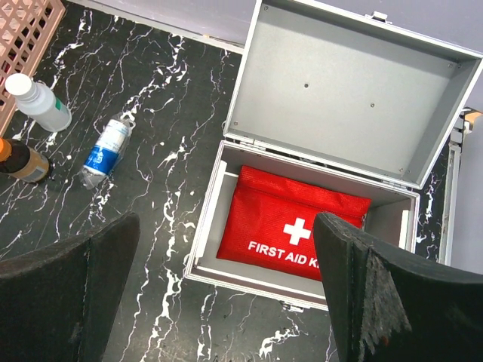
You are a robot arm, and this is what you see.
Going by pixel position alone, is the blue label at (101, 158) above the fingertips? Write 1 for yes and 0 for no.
1.
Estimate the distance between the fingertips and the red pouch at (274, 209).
Distance from the claw tips to the red pouch at (274, 209) is estimated at 10.3 in.
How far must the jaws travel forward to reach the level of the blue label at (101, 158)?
Along the tool axis, the blue label at (101, 158) sits beyond the tool tip by 8.3 in.
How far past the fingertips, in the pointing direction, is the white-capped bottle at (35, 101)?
Only counting the approach direction, the white-capped bottle at (35, 101) is forward of the fingertip plane by 9.4 in.
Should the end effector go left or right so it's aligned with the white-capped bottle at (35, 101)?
Relative to the gripper, the white-capped bottle at (35, 101) is on the left.
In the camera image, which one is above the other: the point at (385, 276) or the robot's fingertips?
The robot's fingertips appear above the point at (385, 276) in the camera image.
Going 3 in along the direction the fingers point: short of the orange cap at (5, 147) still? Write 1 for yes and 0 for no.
1
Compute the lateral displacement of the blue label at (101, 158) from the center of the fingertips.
The left-right offset of the blue label at (101, 158) with respect to the end effector is 7.3 in left.
